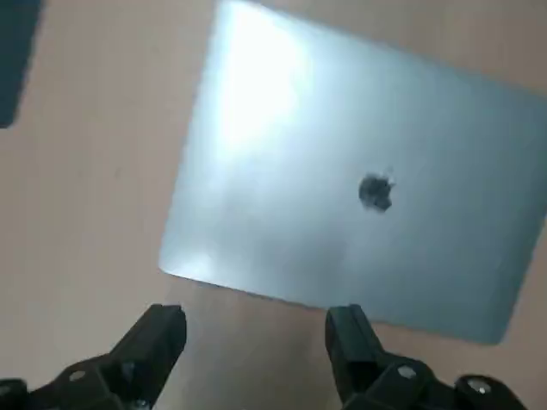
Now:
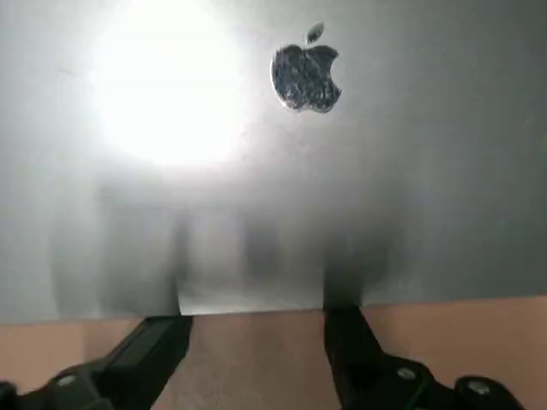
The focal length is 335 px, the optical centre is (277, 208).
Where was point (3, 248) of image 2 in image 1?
out of view
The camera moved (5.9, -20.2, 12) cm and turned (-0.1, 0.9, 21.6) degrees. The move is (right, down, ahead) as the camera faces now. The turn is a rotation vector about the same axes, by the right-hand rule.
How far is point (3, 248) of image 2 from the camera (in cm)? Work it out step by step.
In image 1: out of view, so can't triangulate
Estimated depth ≈ 13.6 cm
